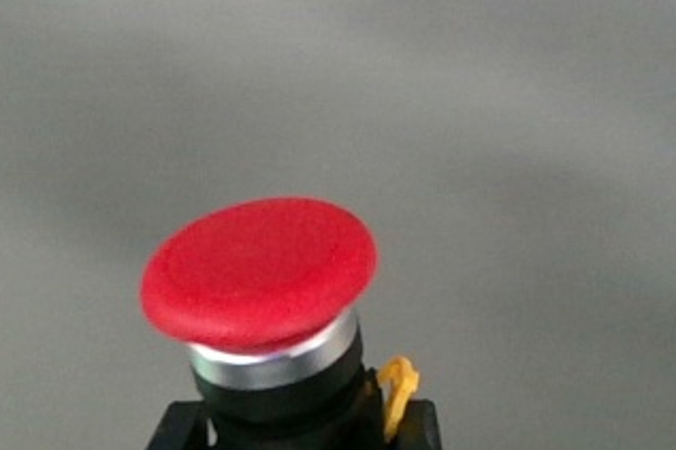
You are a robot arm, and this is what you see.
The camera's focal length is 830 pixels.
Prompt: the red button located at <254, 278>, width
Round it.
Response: Just about 4 centimeters.

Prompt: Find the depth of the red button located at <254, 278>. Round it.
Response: The red button located at <254, 278> sits about 13 centimeters away.

